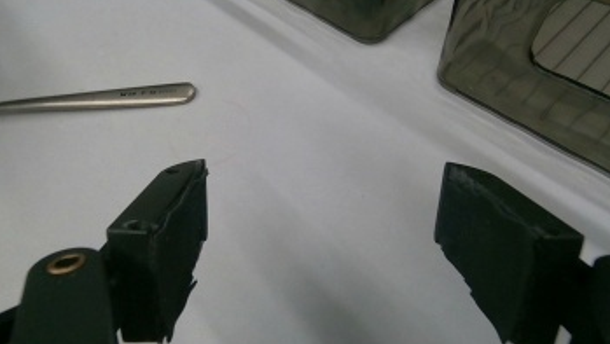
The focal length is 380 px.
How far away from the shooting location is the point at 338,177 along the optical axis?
15.7 centimetres

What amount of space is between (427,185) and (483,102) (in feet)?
0.161

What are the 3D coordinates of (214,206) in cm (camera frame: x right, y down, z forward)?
(-3.7, 1.4, 15.5)

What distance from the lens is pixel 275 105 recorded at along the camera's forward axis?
18.1cm

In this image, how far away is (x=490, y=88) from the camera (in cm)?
16.1

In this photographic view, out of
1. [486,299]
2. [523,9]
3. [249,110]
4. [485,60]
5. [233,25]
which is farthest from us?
[233,25]

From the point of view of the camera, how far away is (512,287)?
2.87 inches

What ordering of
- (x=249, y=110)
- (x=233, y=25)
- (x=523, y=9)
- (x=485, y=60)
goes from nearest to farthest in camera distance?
(x=523, y=9)
(x=485, y=60)
(x=249, y=110)
(x=233, y=25)

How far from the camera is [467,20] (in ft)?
0.489

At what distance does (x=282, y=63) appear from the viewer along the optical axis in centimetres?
19.6

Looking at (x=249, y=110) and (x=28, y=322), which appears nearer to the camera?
(x=28, y=322)

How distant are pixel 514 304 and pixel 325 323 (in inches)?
2.72

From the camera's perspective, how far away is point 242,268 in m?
0.140

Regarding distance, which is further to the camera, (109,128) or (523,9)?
(109,128)

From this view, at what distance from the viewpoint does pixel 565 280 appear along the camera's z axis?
6.9cm

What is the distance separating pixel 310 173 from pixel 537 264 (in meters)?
0.100

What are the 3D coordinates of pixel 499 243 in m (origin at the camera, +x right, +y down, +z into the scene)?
(0.038, 0.014, 0.077)

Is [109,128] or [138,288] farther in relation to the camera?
[109,128]

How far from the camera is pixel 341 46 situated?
0.199m

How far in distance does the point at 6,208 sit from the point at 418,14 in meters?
0.225

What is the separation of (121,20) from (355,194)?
0.189 m

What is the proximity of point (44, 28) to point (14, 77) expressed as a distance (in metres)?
0.045

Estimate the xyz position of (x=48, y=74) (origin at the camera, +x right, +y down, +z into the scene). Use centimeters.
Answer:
(-14.9, -5.7, 20.9)
